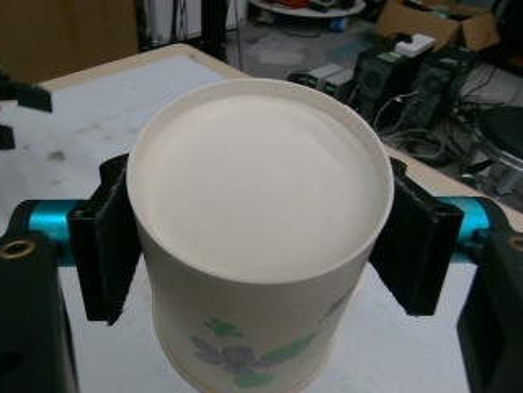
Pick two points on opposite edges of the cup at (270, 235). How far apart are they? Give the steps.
Actual size ≈ 4.9 cm
Edge pixels: (139, 235), (378, 235)
Size in the image = 378 − 139 = 239 px
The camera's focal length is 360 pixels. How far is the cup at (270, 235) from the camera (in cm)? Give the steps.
Depth = focal length × actual size ÷ size in the image = 360 × 4.9 ÷ 239 = 7.4 cm
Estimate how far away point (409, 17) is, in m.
2.129
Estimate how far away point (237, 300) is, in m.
0.071
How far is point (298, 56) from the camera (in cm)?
233.2
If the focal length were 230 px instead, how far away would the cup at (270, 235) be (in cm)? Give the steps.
Depth = focal length × actual size ÷ size in the image = 230 × 4.9 ÷ 239 = 4.7 cm
